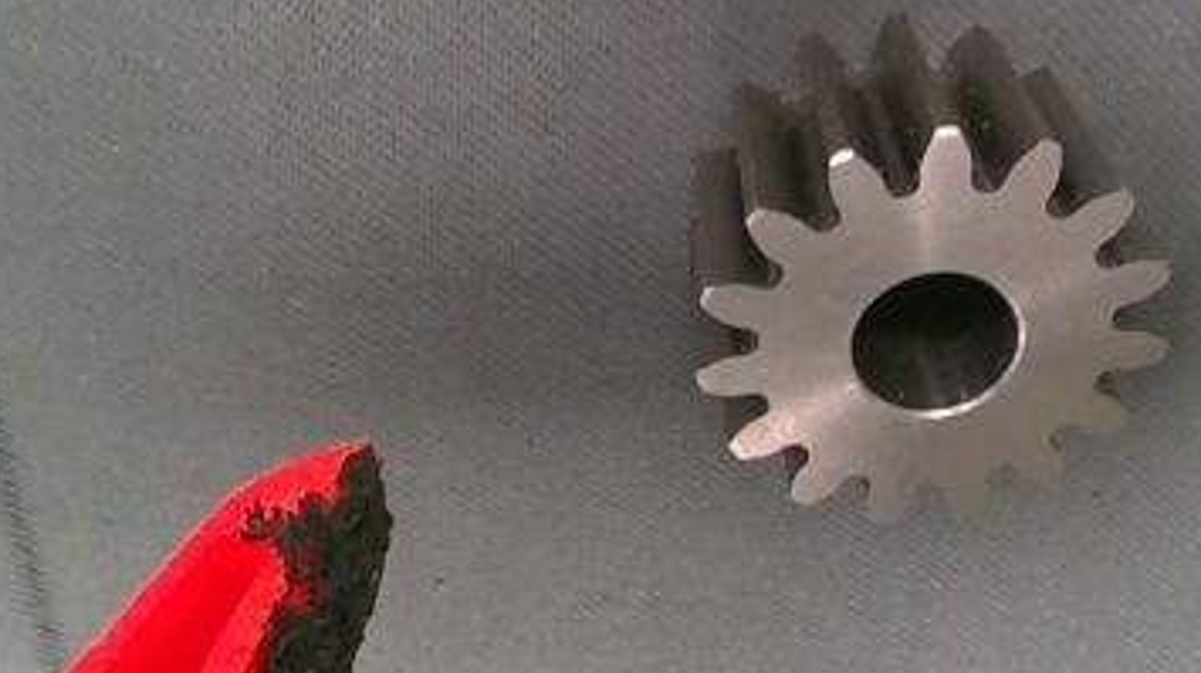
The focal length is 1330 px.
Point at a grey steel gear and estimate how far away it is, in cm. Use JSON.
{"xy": [911, 221], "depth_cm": 11.2}
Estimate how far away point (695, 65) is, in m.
0.13
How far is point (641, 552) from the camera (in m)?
0.17
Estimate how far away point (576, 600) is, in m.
0.17
